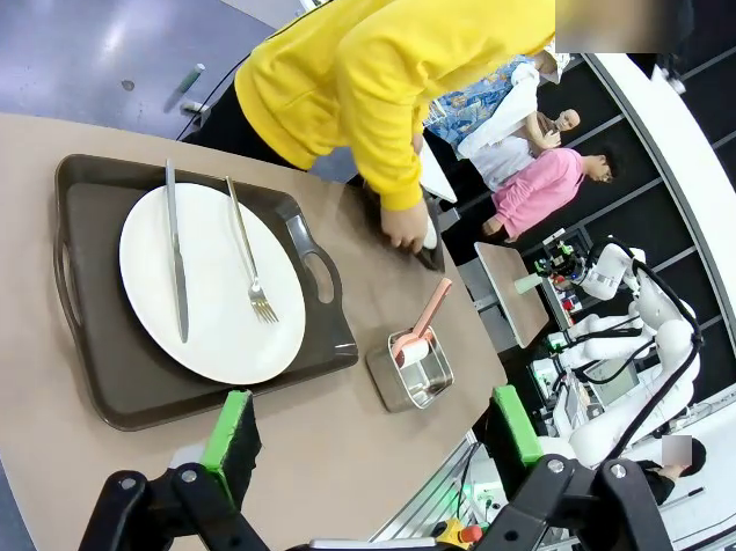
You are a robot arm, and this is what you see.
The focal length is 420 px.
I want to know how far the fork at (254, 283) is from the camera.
512 mm.
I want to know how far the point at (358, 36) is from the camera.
551 mm.
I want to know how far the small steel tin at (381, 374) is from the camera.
627 mm.
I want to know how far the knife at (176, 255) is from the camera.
427 mm.
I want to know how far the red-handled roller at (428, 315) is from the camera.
684 mm.
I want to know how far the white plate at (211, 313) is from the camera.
443 mm.
